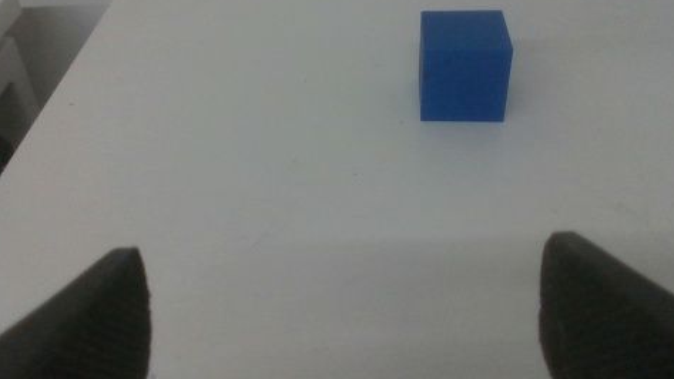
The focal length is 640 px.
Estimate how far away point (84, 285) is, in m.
0.100
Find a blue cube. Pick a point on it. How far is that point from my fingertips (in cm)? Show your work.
Where the fingertips would meet: pixel (350, 290), depth ≈ 11.9 cm
Blue cube: pixel (465, 66), depth ≈ 35.6 cm
Ahead = object depth - fingertip depth = 35.6 - 11.9 = 23.7 cm
Right of the fingertips ≈ 7.1 cm
Down from the fingertips ≈ -6.2 cm
Distance = sqrt(ahead^2 + right^2 + down^2) = sqrt(23.7^2 + 7.1^2 + (-6.2)^2) = 25.5 cm
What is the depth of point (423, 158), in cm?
35.3
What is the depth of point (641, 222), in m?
0.306
